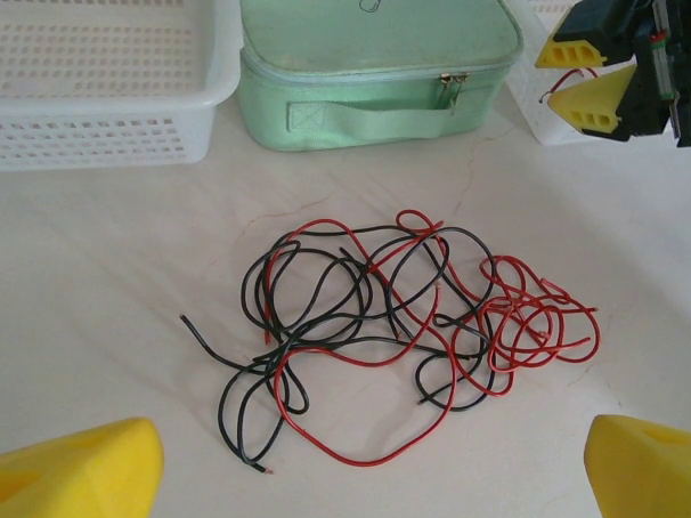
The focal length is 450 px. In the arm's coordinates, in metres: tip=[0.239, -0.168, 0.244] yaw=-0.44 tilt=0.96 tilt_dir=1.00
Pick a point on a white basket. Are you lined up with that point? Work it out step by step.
White basket: at (112, 82)
Where the gripper would land if lowered straight down: (308, 494)
Error right in the picture ≈ -0.201 m
Error up in the picture ≈ 0.338 m
Picture right, in the arm's axes = (cos(yaw), sin(yaw)) = (cos(-0.44), sin(-0.44)) = (0.905, -0.426)
Picture up, in the arm's axes = (-sin(yaw), cos(yaw)) = (0.426, 0.905)
Move = error right × picture right + error up × picture up = -0.201 × (0.905, -0.426) + 0.338 × (0.426, 0.905) = (-0.038, 0.392) m
Target = tip + move = (0.239, -0.168) + (-0.038, 0.392) = (0.201, 0.224) m
Length of the move = √((-0.038)² + 0.392²) = 0.394 m
Lined up (within 0.02 m)? 0.394 ≥ 0.02, so no
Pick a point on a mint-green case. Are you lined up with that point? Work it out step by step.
Mint-green case: at (343, 73)
Where the gripper would land if lowered straight down: (308, 494)
Error right in the picture ≈ 0.005 m
Error up in the picture ≈ 0.291 m
Picture right, in the arm's axes = (cos(yaw), sin(yaw)) = (cos(-0.44), sin(-0.44)) = (0.905, -0.426)
Picture up, in the arm's axes = (-sin(yaw), cos(yaw)) = (0.426, 0.905)
Move = error right × picture right + error up × picture up = 0.005 × (0.905, -0.426) + 0.291 × (0.426, 0.905) = (0.128, 0.261) m
Target = tip + move = (0.239, -0.168) + (0.128, 0.261) = (0.367, 0.093) m
Length of the move = √(0.128² + 0.261²) = 0.291 m
Lined up (within 0.02 m)? 0.291 ≥ 0.02, so no
